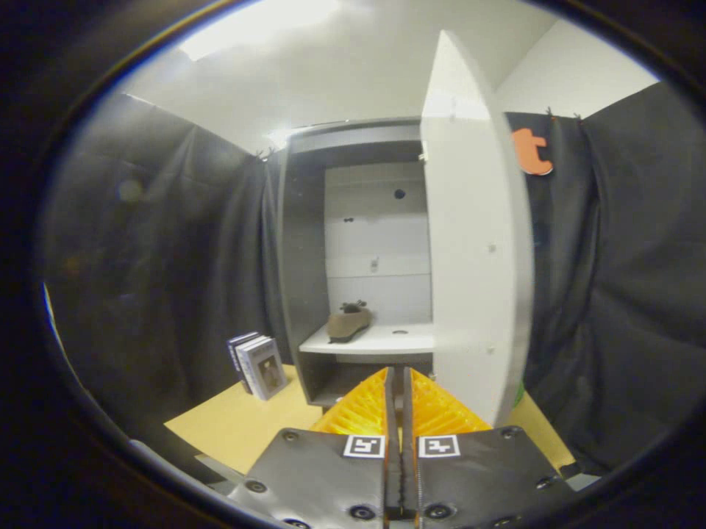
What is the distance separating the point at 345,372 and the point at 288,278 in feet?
1.436

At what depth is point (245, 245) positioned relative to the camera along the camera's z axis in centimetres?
117.1

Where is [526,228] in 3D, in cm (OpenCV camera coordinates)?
(12.0, -3.1, 13.5)

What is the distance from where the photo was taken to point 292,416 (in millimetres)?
629

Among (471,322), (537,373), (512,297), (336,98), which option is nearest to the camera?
(512,297)

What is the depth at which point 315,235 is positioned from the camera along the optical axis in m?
0.759

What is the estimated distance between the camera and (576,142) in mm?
574

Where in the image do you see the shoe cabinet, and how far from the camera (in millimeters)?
(309, 279), 682 millimeters

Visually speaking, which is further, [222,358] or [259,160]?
[259,160]

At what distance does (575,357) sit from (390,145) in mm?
1234

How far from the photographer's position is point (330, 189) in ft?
2.759

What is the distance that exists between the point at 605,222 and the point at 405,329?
960mm

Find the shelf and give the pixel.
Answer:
(382, 341)

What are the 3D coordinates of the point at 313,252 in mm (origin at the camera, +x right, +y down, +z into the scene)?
(-122, -43, 732)

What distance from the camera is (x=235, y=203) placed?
1.127 metres

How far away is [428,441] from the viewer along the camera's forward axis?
0.193 feet

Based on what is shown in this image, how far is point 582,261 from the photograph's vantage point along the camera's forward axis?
2.142 feet

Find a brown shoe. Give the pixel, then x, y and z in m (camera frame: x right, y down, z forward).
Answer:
(348, 323), at (-0.014, 0.166, 0.578)

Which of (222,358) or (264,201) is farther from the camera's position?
(264,201)

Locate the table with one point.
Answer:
[235,426]

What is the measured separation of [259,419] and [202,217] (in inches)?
37.30
